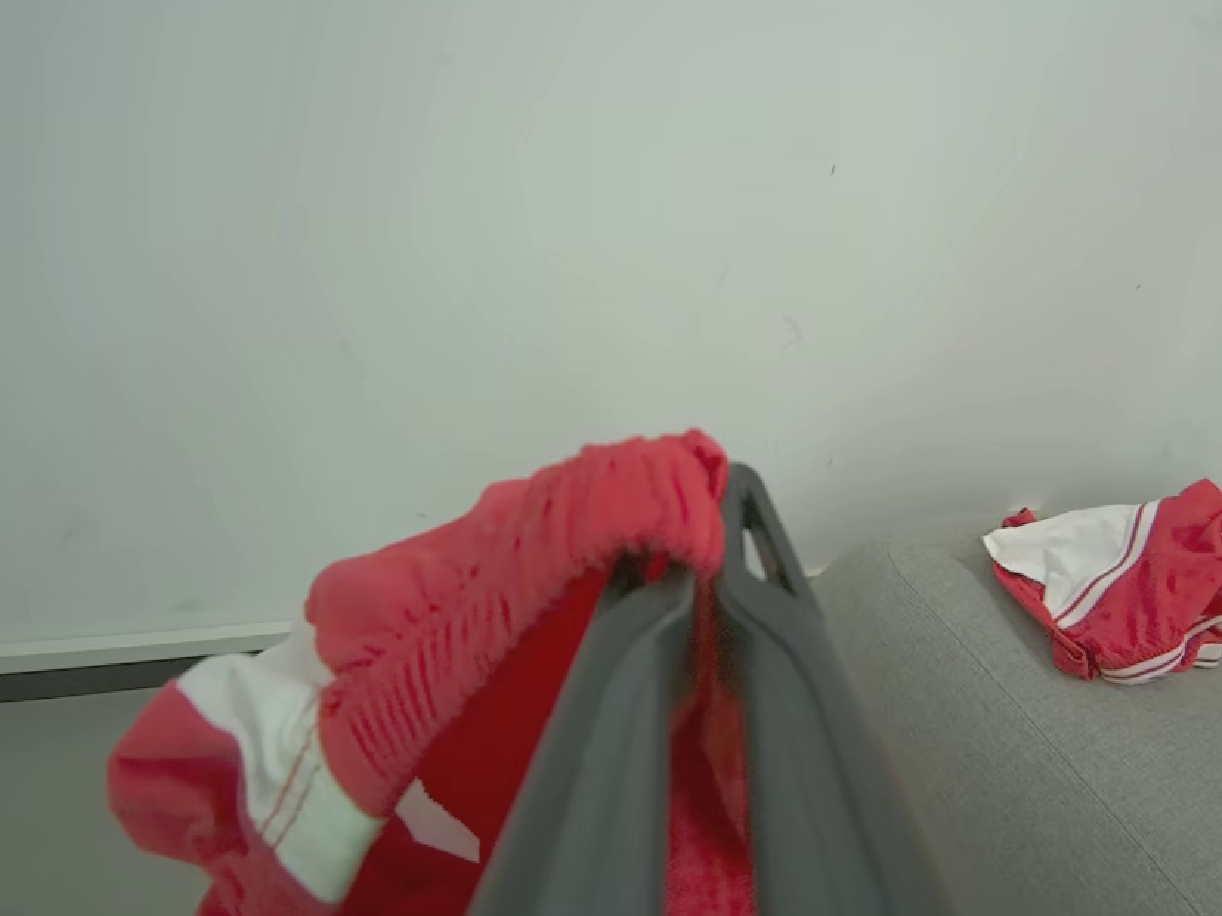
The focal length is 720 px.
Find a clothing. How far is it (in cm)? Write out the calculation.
Location: (1131, 576)
Edge pixels: (1134, 505), (1163, 675)
Apparent span = sqrt((1163 - 1134)**2 + (675 - 505)**2) = 172 px
Actual span ~ 13.9 cm
Distance from the camera = focal length * actual span / apparent span = 720 * 13.9 / 172 = 58.2 cm
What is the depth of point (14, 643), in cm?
61.2
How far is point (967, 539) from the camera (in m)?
0.672
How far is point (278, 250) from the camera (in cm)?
54.1
